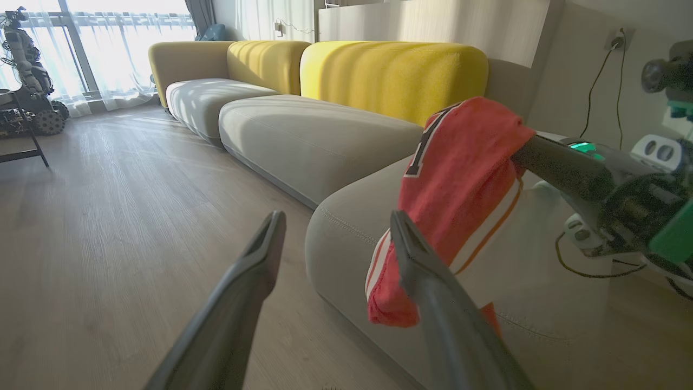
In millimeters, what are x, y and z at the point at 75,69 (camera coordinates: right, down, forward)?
(-2636, -1149, 2458)

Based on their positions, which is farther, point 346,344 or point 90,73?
point 90,73

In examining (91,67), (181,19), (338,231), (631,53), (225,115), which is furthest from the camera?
(181,19)

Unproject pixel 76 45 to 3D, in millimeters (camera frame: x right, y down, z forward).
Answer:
(-2595, -1366, 2415)

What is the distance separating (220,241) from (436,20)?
4.570 ft

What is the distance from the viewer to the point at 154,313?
71.2cm

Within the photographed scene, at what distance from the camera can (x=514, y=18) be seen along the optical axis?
104.9 centimetres

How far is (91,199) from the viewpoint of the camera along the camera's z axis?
1.219 meters

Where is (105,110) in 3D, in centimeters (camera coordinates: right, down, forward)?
(-249.6, -78.8, 267.6)

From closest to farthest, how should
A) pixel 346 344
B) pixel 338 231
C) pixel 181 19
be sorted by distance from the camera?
pixel 338 231 < pixel 346 344 < pixel 181 19

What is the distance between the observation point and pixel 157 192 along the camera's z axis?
1277 mm

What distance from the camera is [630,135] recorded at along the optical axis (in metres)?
1.026

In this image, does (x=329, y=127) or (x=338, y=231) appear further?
(x=329, y=127)

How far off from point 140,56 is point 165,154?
1.952 metres

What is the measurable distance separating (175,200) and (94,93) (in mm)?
2506

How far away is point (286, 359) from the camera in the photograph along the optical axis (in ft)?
2.016

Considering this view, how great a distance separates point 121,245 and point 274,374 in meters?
0.780

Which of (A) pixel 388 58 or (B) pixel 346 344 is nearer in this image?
(B) pixel 346 344

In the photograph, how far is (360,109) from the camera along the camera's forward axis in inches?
52.54

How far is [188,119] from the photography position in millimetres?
1881

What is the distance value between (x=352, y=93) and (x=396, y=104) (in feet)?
0.965

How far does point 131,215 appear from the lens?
110.7cm

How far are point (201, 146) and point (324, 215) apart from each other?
1585 mm
